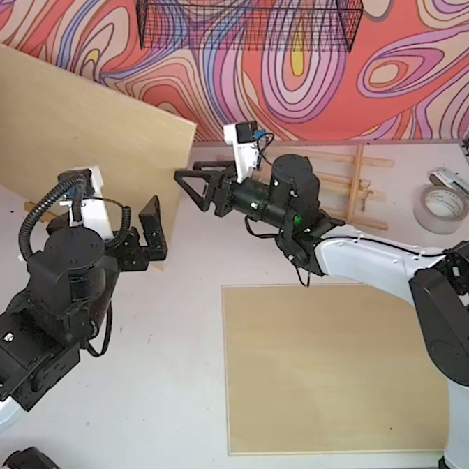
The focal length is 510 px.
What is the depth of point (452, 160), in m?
1.202
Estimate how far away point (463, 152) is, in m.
1.229
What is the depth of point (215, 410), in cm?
84.1
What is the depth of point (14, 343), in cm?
49.0
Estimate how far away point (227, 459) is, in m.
0.800
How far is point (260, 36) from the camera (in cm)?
105.6
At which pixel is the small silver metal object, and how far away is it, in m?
(444, 177), 1.131 m
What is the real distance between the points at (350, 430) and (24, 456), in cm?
49.1
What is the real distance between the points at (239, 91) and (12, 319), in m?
0.780
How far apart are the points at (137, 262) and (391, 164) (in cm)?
76.5
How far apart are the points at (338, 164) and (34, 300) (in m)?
0.834
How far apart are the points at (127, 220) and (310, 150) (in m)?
0.751
